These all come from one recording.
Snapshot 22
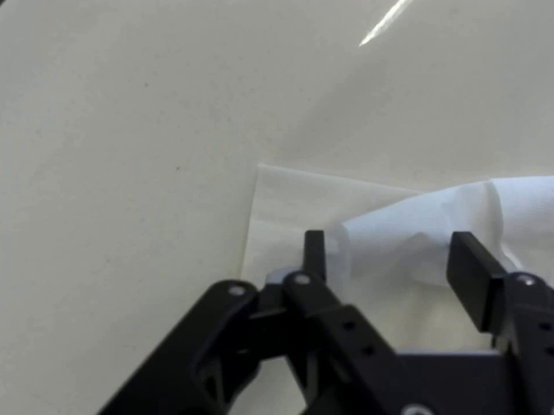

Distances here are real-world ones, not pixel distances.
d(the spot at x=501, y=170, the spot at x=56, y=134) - 7.3 inches
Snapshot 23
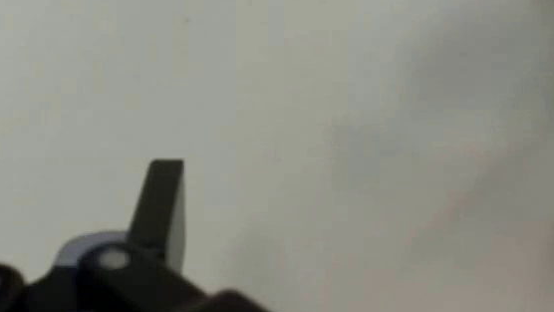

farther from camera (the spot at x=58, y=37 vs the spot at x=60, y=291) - the spot at x=58, y=37
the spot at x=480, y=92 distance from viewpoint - 7.5 inches
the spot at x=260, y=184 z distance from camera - 8.6 inches
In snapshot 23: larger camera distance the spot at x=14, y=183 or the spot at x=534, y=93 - the spot at x=14, y=183
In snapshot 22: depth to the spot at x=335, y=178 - 7.0 inches
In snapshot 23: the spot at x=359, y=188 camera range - 8.3 inches
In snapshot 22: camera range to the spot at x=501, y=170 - 7.4 inches
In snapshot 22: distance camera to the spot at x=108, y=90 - 6.4 inches
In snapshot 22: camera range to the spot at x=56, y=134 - 6.4 inches
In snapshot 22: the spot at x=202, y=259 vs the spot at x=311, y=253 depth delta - 1.3 inches
